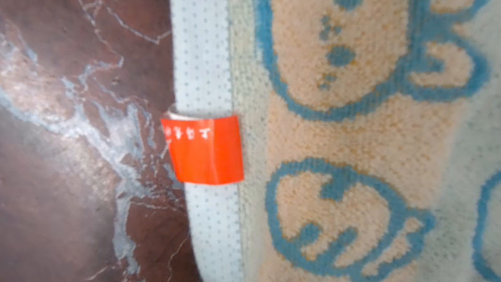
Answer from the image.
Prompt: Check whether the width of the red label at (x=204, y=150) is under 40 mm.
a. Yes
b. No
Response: a

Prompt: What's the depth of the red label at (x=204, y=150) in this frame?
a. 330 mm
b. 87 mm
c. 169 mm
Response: b

